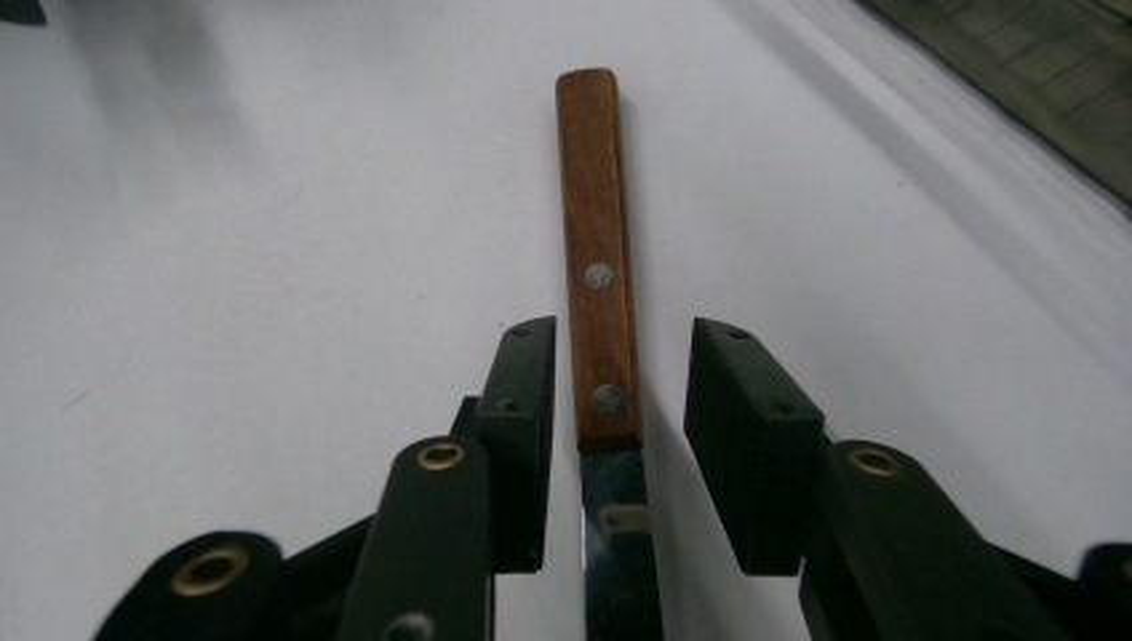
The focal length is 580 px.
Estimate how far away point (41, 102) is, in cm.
19.4
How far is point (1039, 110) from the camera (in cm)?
13.2
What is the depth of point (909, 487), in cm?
6.3
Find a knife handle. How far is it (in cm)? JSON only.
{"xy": [599, 276], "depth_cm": 12.8}
